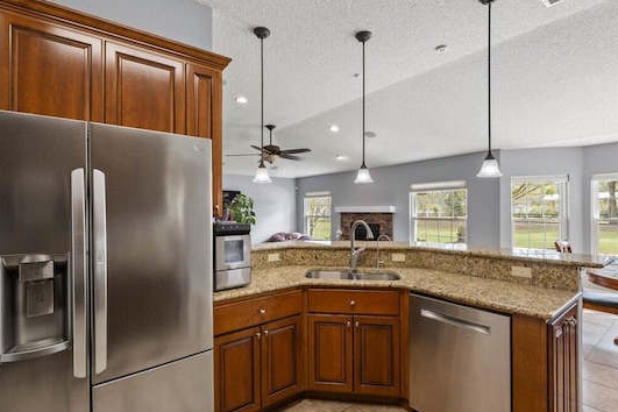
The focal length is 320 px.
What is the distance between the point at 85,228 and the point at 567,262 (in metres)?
2.67

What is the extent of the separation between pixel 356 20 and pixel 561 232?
5229 mm

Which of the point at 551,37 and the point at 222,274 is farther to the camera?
the point at 551,37

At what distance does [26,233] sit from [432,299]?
209 cm

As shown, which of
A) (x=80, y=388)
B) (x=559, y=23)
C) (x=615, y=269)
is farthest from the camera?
(x=615, y=269)

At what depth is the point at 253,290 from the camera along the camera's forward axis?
2.06 meters

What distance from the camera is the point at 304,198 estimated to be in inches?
390

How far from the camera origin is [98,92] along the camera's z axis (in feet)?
5.60

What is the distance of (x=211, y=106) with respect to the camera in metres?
2.12

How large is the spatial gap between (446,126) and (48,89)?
489cm

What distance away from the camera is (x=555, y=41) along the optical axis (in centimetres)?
294

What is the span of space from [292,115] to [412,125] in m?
1.94

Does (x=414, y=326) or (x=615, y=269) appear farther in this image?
(x=615, y=269)

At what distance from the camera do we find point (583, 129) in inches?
178

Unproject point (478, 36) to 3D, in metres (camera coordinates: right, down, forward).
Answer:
(1.37, -1.36, 2.61)

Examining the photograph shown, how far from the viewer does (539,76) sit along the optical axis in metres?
3.51

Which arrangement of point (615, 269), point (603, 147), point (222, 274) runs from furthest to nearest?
point (603, 147), point (615, 269), point (222, 274)

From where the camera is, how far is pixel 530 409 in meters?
1.65

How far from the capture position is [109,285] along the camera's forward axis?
1.32 meters

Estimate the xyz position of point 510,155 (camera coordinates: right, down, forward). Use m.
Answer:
(3.44, -0.86, 5.52)

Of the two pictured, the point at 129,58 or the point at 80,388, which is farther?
the point at 129,58

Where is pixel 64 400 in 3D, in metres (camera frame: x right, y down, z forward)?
(-0.96, 0.76, 1.23)

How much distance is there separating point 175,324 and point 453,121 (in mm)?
4714
